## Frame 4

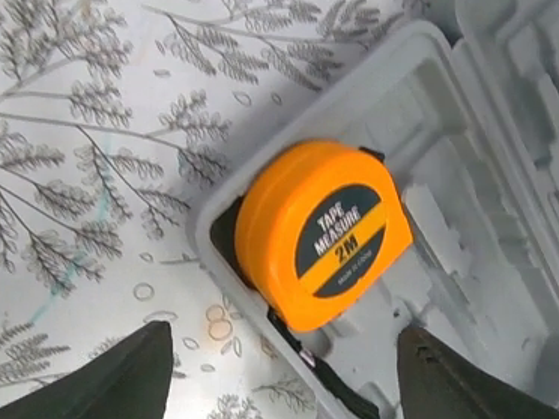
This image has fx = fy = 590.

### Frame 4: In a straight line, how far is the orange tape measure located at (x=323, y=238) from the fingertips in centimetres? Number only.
4.9

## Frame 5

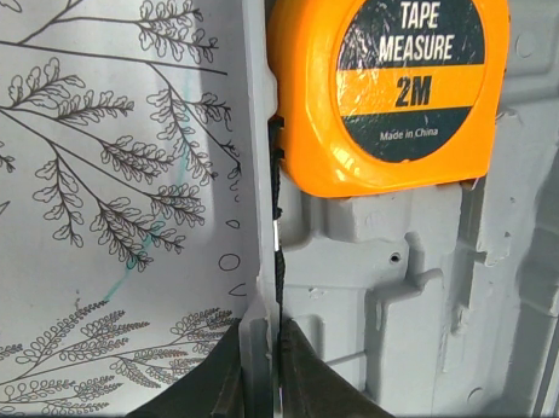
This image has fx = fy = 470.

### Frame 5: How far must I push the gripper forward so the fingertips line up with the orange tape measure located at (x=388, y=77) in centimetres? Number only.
1.8

